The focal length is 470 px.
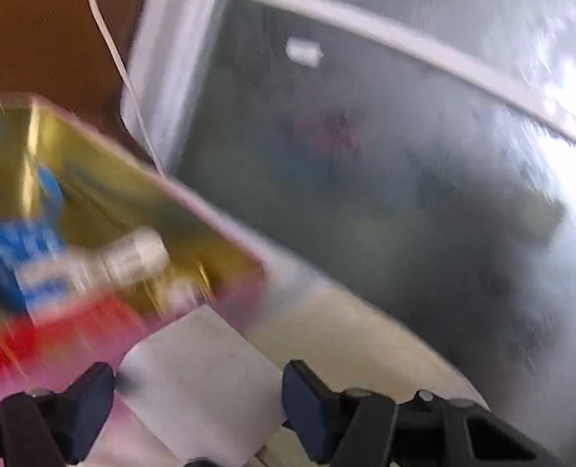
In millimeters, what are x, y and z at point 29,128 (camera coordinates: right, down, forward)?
(-243, -106, 401)

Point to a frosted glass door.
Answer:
(462, 159)

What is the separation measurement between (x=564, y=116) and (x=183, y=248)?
383mm

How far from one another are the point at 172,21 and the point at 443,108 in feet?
1.172

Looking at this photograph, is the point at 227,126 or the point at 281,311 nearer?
the point at 281,311

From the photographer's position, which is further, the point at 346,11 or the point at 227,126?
the point at 227,126

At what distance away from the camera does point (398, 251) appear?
52.2cm

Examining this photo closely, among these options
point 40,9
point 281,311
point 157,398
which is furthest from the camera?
point 40,9

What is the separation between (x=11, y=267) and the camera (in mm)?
259

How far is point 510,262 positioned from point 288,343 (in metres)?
0.275

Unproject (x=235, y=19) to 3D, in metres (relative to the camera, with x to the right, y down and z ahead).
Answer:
(-0.056, -0.266, 0.545)

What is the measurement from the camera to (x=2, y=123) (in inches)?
14.92

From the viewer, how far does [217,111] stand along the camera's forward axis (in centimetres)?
59.2

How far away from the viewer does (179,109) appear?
0.600 metres

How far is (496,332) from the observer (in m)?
0.483

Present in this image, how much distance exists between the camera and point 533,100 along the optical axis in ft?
1.363

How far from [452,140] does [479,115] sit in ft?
0.134

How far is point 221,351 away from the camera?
0.148 metres
